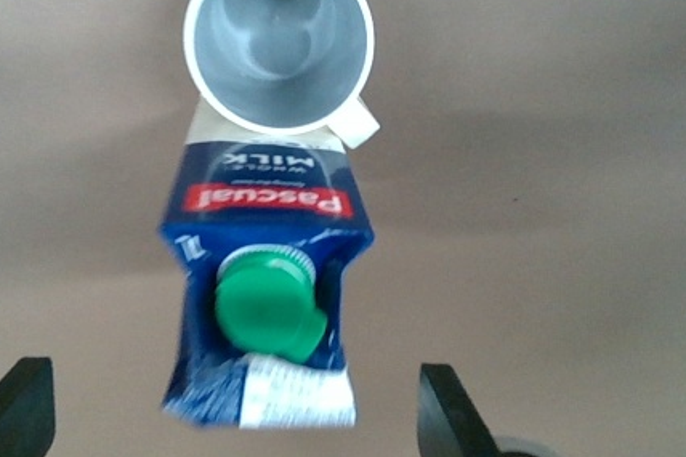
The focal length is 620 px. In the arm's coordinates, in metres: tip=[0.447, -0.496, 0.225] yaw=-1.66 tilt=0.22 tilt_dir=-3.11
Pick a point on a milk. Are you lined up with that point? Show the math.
Milk: at (263, 284)
Where the gripper would land: (240, 323)
Offset right in the image ≈ 0.008 m
Offset up in the image ≈ 0.013 m
Image right, in the arm's axes = (cos(yaw), sin(yaw)) = (cos(-1.66), sin(-1.66)) = (-0.089, -0.996)
Image up, in the arm's axes = (-sin(yaw), cos(yaw)) = (0.996, -0.089)
Move = offset right × image right + offset up × image up = 0.008 × (-0.089, -0.996) + 0.013 × (0.996, -0.089) = (0.012, -0.009) m
Goal = tip + move = (0.447, -0.496) + (0.012, -0.009) = (0.459, -0.505) m
Distance to move = √(0.012² + (-0.009)²) = 0.015 m
Lined up (within 0.02 m)? 0.015 < 0.02, so yes
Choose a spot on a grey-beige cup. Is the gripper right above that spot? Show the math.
Grey-beige cup: at (279, 36)
Where the gripper would land: (240, 323)
Offset right in the image ≈ 0.020 m
Offset up in the image ≈ 0.070 m
Image right, in the arm's axes = (cos(yaw), sin(yaw)) = (cos(-1.66), sin(-1.66)) = (-0.089, -0.996)
Image up, in the arm's axes = (-sin(yaw), cos(yaw)) = (0.996, -0.089)
Move = offset right × image right + offset up × image up = 0.020 × (-0.089, -0.996) + 0.070 × (0.996, -0.089) = (0.068, -0.026) m
Goal = tip + move = (0.447, -0.496) + (0.068, -0.026) = (0.515, -0.522) m
Distance to move = √(0.068² + (-0.026)²) = 0.073 m
Lined up (within 0.02 m)? 0.073 ≥ 0.02, so no
